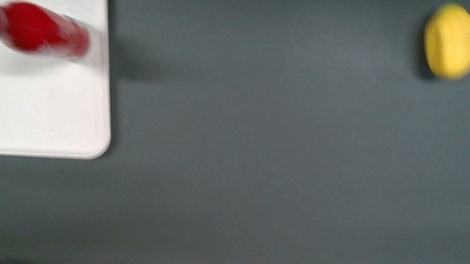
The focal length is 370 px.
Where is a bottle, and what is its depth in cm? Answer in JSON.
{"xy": [25, 26], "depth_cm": 33.8}
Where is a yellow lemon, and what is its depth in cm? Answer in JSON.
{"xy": [450, 38], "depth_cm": 44.0}
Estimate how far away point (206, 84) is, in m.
0.49
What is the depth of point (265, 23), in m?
0.47
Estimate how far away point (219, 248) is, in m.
0.55
